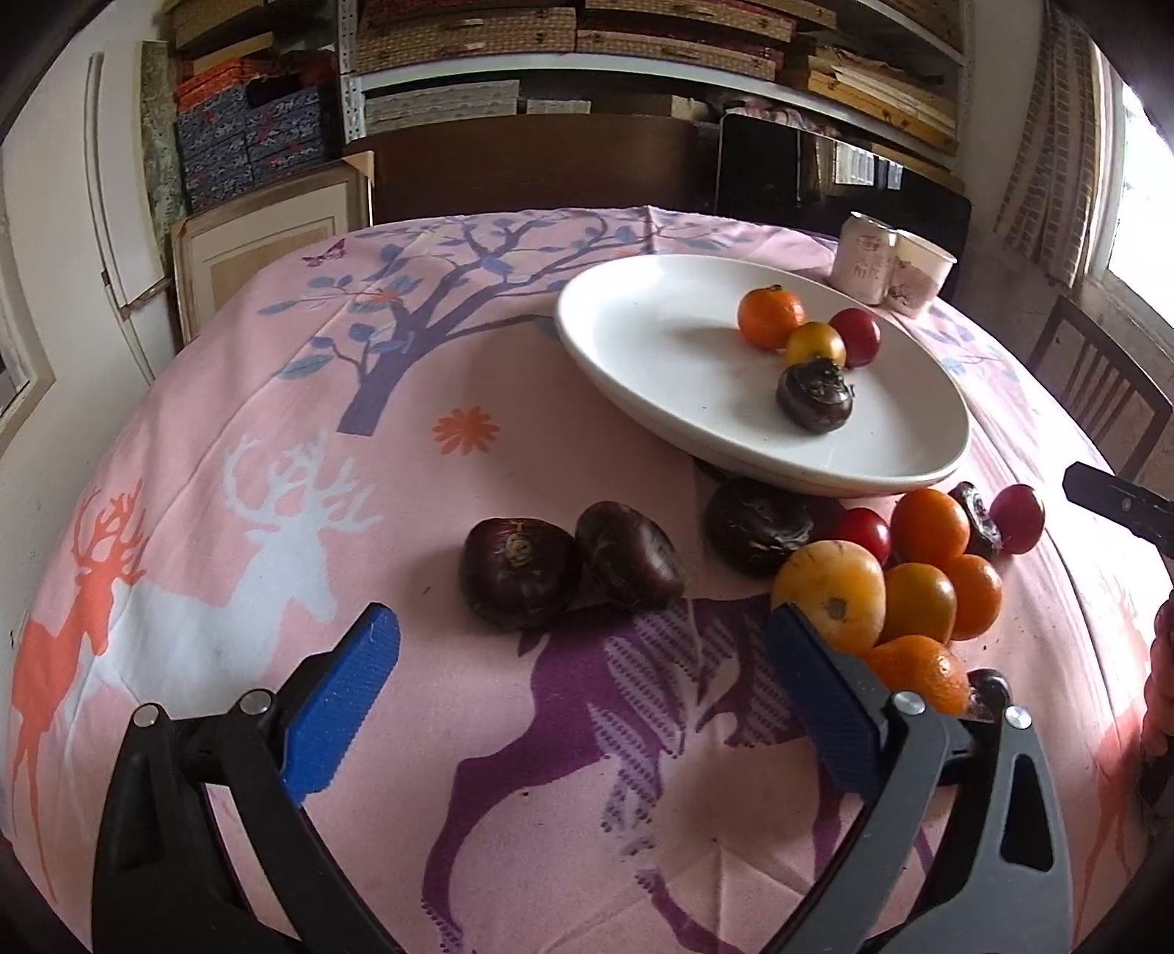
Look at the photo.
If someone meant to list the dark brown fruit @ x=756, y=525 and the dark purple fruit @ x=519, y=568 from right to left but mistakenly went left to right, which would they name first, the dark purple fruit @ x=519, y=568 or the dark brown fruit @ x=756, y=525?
the dark purple fruit

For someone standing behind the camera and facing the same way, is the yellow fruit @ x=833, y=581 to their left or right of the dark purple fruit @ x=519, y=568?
right

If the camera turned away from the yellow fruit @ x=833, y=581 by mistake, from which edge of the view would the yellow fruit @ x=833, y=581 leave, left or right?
right

